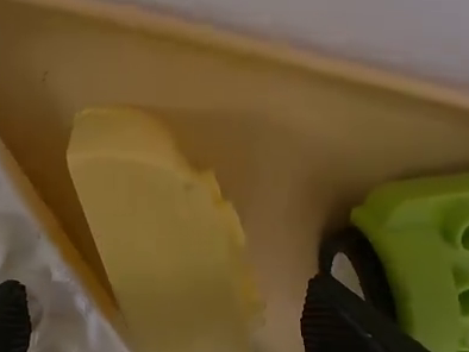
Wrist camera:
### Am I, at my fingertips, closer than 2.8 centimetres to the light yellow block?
Yes

